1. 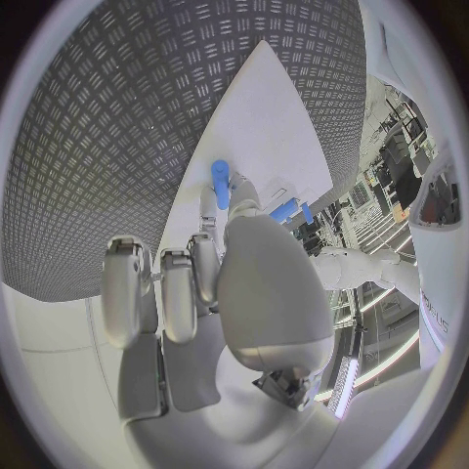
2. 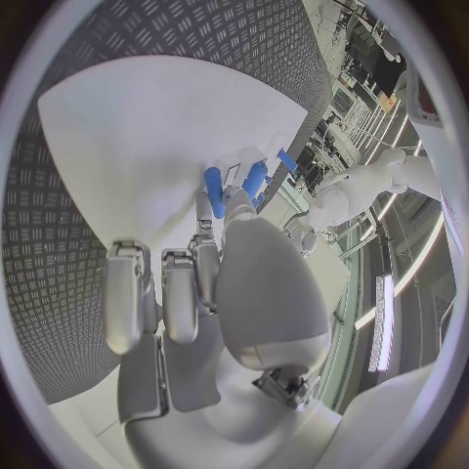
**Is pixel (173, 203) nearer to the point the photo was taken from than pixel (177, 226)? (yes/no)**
yes

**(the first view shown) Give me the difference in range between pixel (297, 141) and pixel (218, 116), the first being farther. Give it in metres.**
0.038 metres.

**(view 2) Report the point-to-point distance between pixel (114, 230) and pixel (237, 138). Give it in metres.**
My estimate is 0.123 metres.

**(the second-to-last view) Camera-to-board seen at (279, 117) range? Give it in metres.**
It's 0.086 metres away.

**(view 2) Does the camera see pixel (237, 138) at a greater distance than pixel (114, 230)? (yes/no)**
yes

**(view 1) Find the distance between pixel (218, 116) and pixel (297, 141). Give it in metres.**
approx 0.088 metres

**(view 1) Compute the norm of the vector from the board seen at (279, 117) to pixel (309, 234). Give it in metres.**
They're about 1.920 metres apart.

